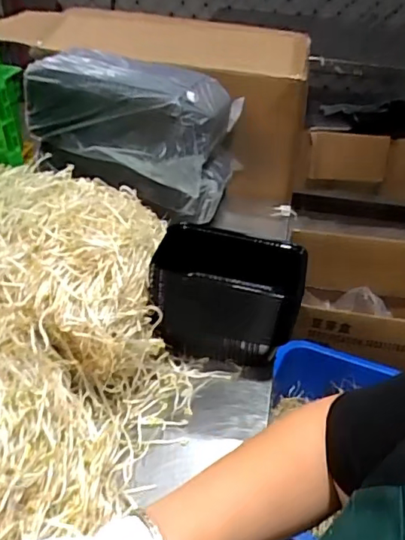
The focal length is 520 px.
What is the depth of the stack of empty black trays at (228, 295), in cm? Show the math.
Edge pixels: (149, 290), (305, 290)
Real span ≈ 19.9 cm
Apparent span = 305 − 149 = 156 px
Distance from the camera = focal length × real span / apparent span = 520 × 19.9 / 156 = 66.3 cm
